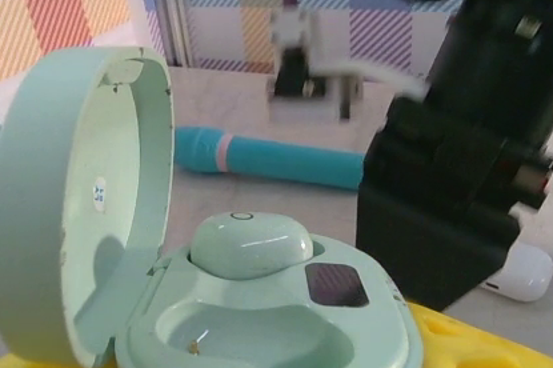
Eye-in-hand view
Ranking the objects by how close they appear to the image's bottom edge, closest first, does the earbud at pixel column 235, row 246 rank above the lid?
yes
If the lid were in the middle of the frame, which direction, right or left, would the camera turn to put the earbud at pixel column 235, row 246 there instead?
right
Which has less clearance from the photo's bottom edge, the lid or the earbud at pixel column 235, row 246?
the earbud
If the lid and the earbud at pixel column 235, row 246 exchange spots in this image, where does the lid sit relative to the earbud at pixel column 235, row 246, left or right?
right
